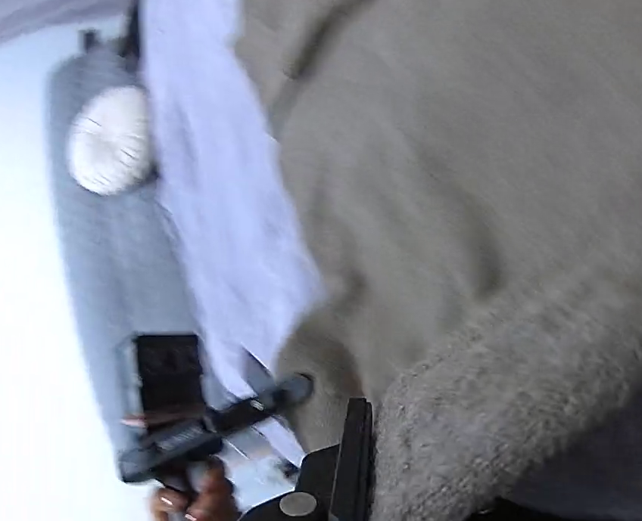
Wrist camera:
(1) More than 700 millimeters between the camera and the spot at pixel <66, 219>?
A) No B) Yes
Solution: B) Yes
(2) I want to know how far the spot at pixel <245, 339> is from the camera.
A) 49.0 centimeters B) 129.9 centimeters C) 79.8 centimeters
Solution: C) 79.8 centimeters
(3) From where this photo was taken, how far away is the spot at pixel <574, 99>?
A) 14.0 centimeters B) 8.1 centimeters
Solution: A) 14.0 centimeters
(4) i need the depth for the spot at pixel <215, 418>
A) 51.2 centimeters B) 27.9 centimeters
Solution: B) 27.9 centimeters
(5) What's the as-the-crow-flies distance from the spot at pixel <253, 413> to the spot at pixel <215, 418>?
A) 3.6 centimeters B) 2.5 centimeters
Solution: B) 2.5 centimeters
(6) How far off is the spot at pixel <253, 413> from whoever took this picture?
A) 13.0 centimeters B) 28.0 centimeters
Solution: B) 28.0 centimeters
